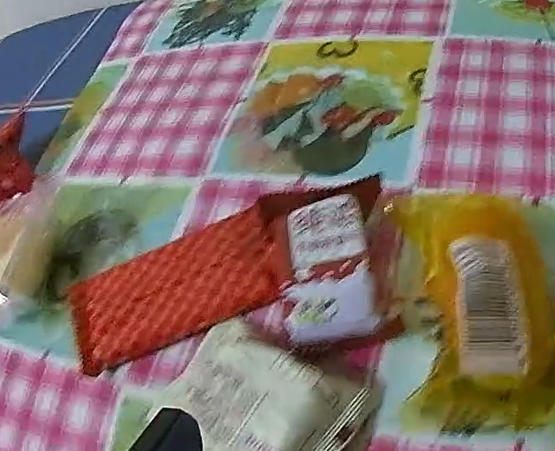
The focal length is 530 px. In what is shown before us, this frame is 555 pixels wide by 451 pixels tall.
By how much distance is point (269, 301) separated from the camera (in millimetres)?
245

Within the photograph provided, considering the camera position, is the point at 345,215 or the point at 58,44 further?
the point at 58,44

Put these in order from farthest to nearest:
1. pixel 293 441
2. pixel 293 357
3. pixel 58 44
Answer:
pixel 58 44 > pixel 293 357 > pixel 293 441

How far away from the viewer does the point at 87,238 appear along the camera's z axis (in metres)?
0.315

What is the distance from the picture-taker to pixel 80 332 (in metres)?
0.257

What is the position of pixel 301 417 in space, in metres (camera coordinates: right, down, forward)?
(0.007, 0.071, 0.190)

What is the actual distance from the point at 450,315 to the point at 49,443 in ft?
0.683

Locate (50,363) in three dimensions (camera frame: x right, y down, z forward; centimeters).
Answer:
(-12.8, 7.1, 26.8)

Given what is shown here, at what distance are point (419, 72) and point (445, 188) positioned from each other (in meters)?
0.090

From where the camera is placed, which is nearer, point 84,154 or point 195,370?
point 195,370

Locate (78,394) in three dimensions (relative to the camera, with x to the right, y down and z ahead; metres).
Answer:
(-0.106, 0.082, 0.251)

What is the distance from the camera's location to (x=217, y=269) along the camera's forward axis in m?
0.257

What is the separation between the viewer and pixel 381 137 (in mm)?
282

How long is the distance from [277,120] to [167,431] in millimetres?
237

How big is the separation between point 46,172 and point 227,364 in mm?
238

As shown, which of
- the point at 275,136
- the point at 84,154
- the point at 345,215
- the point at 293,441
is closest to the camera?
the point at 293,441

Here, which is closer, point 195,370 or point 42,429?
point 195,370

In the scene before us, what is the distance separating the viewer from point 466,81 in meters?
0.287

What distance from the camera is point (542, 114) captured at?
0.843 ft

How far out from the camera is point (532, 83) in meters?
0.272

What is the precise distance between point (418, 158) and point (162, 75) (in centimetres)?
21.8

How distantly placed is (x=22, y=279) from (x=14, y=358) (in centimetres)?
4.8

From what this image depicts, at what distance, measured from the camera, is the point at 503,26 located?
0.307 m
